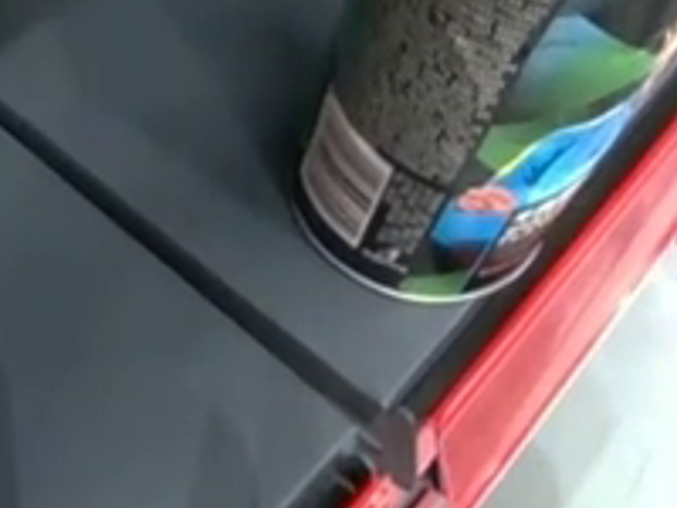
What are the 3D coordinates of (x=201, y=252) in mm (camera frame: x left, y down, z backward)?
(34, 0, -270)

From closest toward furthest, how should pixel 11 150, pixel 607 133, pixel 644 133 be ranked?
pixel 607 133
pixel 11 150
pixel 644 133

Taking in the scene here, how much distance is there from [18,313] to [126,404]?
3.4cm

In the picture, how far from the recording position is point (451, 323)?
0.276 m

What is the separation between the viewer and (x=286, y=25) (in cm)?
31.5

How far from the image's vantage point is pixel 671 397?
50.70 inches

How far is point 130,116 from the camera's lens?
0.286 metres

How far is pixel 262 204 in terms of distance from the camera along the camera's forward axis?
282 mm

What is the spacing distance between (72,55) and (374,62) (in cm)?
10.1

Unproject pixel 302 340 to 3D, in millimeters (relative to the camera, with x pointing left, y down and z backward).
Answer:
(9, 21, -264)

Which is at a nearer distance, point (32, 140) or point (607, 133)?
point (607, 133)

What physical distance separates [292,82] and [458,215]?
0.078 meters

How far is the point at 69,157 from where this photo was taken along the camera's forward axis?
10.86 inches

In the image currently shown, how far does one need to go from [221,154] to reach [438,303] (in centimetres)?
6.6

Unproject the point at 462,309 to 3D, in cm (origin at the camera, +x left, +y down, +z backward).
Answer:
(-2.9, 1.4, -27.9)

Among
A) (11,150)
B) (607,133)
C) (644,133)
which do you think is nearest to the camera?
(607,133)

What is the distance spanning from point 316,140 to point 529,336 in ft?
0.242

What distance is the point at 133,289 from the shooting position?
261 mm

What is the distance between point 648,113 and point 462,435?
112mm

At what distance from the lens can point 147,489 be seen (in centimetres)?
23.6

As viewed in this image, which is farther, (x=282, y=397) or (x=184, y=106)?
(x=184, y=106)

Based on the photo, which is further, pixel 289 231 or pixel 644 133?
pixel 644 133

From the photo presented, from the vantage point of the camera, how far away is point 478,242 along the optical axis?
25.7 centimetres
